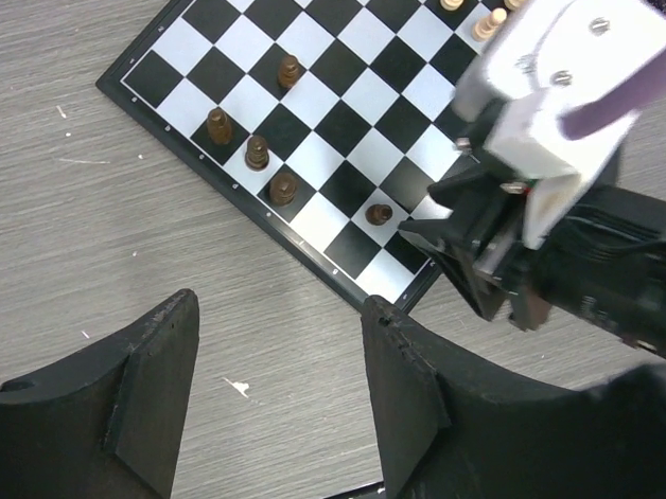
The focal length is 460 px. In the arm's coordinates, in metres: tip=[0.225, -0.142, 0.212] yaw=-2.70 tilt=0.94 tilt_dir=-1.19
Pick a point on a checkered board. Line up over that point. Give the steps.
Checkered board: at (360, 127)
Spot straight below the gripper: (262, 289)
Error right in the picture ≈ 0.070 m
Error up in the picture ≈ 0.118 m
Picture right, in the arm's axes = (cos(yaw), sin(yaw)) = (cos(-2.70), sin(-2.70)) = (-0.904, -0.427)
Picture up, in the arm's axes = (-sin(yaw), cos(yaw)) = (0.427, -0.904)
Move = error right × picture right + error up × picture up = 0.070 × (-0.904, -0.427) + 0.118 × (0.427, -0.904) = (-0.013, -0.137) m
Target = tip + move = (0.225, -0.142) + (-0.013, -0.137) = (0.212, -0.279) m
Length of the move = √((-0.013)² + (-0.137)²) = 0.138 m
Lined up before moving (within 0.02 m)? 0.138 ≥ 0.02, so no
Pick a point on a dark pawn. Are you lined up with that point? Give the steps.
Dark pawn: at (218, 122)
Spot straight below the gripper: (262, 289)
Error right in the picture ≈ -0.030 m
Error up in the picture ≈ 0.108 m
Picture right, in the arm's axes = (cos(yaw), sin(yaw)) = (cos(-2.70), sin(-2.70)) = (-0.904, -0.427)
Picture up, in the arm's axes = (-sin(yaw), cos(yaw)) = (0.427, -0.904)
Move = error right × picture right + error up × picture up = -0.030 × (-0.904, -0.427) + 0.108 × (0.427, -0.904) = (0.073, -0.085) m
Target = tip + move = (0.225, -0.142) + (0.073, -0.085) = (0.298, -0.227) m
Length of the move = √(0.073² + (-0.085)²) = 0.112 m
Lined up (within 0.02 m)? 0.112 ≥ 0.02, so no
